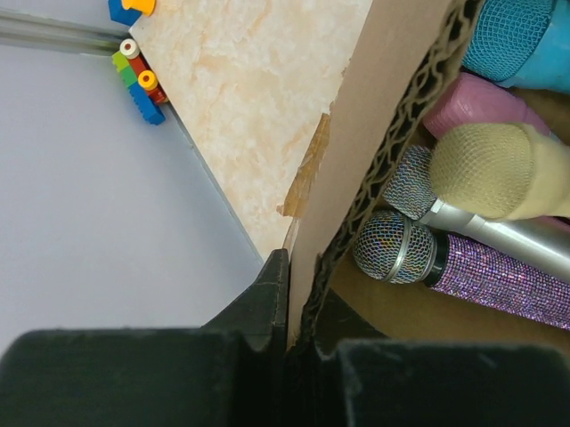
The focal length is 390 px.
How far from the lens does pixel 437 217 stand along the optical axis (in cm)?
23.6

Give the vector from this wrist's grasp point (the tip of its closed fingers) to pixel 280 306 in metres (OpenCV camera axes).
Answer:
(-0.004, 0.003, -0.057)

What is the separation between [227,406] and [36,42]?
26.20 inches

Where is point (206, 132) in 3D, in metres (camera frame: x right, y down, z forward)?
(-0.111, -0.114, 0.546)

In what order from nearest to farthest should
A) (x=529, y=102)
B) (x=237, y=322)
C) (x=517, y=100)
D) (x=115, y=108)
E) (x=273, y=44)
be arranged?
(x=237, y=322) → (x=517, y=100) → (x=529, y=102) → (x=273, y=44) → (x=115, y=108)

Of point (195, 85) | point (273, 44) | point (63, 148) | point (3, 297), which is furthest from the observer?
point (195, 85)

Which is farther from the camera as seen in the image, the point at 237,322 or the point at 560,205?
the point at 560,205

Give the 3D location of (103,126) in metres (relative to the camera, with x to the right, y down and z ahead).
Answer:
(-0.260, -0.125, 0.555)

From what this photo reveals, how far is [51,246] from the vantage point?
424 millimetres

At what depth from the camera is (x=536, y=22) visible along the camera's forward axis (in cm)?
18.0

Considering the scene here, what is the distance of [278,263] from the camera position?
0.421ft

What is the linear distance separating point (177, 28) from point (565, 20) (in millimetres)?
486

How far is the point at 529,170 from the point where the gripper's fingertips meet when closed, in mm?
109

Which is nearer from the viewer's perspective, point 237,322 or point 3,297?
point 237,322

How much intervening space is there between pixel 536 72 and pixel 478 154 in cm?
6.7

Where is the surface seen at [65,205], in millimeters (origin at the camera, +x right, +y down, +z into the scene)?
(-260, -9, 458)

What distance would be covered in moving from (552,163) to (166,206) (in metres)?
0.483

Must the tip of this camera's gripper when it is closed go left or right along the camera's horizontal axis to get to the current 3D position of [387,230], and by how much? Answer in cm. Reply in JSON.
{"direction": "right", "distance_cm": 6.2}

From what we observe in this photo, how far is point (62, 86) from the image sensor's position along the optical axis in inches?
21.34

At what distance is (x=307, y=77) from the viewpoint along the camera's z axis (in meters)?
0.429

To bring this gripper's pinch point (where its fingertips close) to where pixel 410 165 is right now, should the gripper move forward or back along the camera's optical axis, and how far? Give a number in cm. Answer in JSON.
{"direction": "forward", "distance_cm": 7.7}

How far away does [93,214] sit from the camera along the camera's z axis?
477 mm

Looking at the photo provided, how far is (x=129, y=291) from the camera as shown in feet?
1.494

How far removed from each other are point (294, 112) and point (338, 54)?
0.269 ft

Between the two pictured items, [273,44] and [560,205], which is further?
[273,44]

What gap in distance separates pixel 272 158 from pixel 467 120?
30.9 centimetres

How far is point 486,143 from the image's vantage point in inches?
6.49
